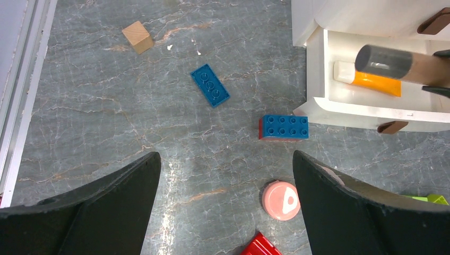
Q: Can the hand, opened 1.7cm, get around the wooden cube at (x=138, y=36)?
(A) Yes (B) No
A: (B)
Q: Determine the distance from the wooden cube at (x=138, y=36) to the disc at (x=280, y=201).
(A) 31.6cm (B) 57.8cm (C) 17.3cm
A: (A)
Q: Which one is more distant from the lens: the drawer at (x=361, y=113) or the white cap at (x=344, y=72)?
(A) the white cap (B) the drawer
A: (A)
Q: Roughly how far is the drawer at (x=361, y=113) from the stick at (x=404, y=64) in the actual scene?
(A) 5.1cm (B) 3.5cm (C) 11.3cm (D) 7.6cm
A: (D)
